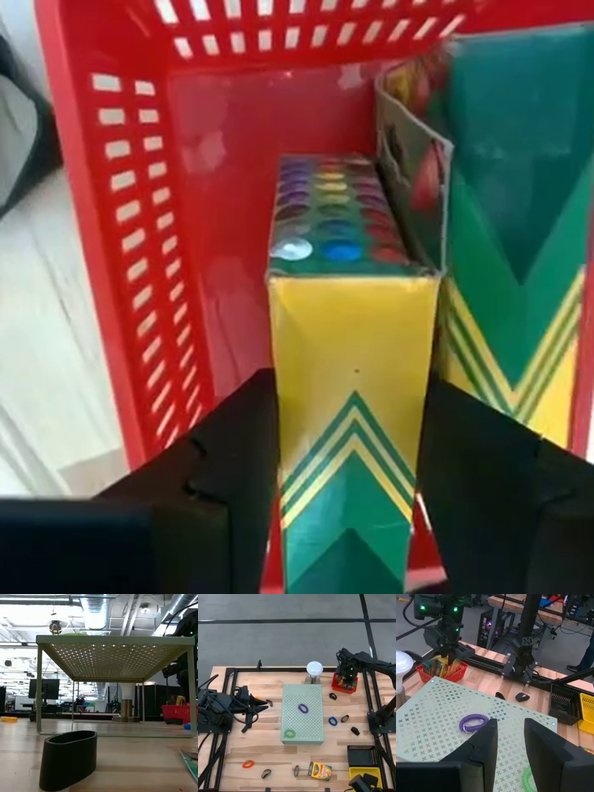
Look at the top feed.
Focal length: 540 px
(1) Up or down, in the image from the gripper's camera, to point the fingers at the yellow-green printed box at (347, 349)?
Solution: up
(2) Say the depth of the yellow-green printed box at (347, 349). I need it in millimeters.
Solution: 84
